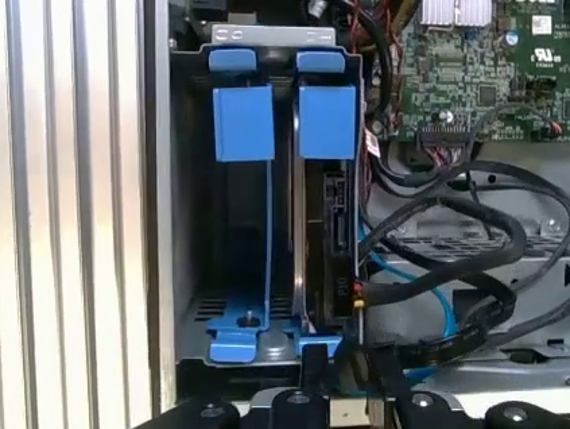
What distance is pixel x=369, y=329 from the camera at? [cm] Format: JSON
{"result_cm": 26}
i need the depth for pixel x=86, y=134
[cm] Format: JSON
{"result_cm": 35}
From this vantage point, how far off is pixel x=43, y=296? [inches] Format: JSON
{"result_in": 14}
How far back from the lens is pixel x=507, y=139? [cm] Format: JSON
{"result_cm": 33}
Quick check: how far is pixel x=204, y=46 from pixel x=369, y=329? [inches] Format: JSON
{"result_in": 6}
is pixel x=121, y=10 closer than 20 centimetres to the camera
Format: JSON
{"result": false}
